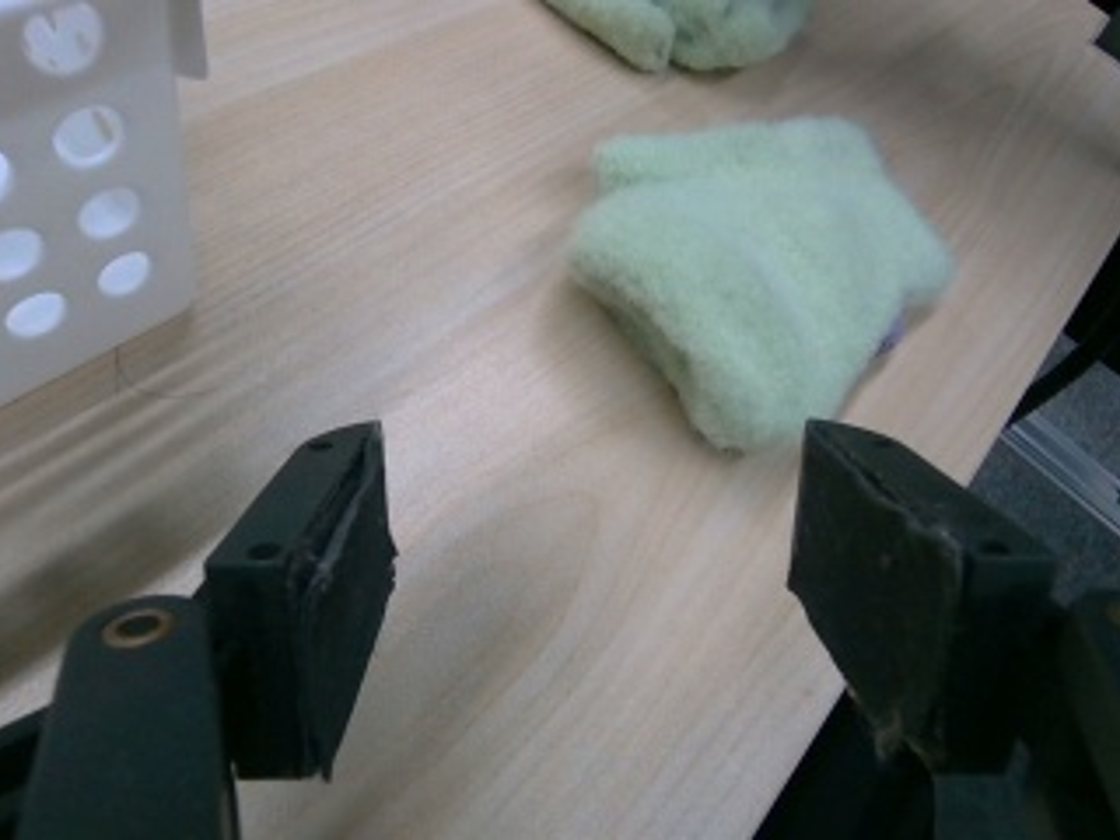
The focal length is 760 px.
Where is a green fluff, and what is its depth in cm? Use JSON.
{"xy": [761, 253], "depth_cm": 17.5}
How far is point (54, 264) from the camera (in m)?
0.114
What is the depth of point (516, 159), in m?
0.200
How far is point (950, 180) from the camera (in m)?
0.249
